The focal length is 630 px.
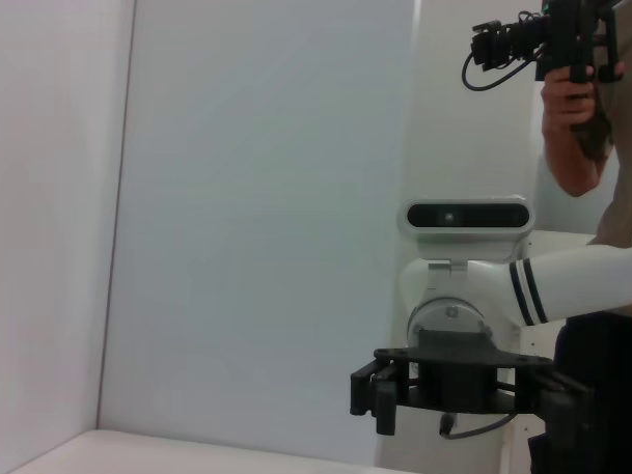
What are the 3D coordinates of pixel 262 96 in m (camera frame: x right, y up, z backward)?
(-0.073, 0.189, -0.852)

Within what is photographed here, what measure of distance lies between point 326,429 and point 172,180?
39.9 cm

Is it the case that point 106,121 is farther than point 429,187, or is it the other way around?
point 429,187

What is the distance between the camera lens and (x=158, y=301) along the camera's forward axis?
34.78 inches

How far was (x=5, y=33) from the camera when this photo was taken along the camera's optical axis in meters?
0.630

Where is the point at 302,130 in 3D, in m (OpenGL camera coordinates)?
(-0.018, 0.143, -0.845)

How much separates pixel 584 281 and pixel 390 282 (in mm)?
333

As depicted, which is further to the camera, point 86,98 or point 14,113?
point 86,98

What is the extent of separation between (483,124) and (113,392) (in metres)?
1.169

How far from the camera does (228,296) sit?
2.849 feet

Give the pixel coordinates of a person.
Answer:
[600,139]

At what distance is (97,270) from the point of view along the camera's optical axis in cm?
85.6

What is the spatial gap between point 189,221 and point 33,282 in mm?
225

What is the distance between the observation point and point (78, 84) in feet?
2.513

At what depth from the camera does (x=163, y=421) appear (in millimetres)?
881

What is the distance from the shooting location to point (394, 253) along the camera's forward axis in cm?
84.1

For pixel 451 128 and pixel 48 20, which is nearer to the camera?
pixel 48 20

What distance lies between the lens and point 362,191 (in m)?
0.838
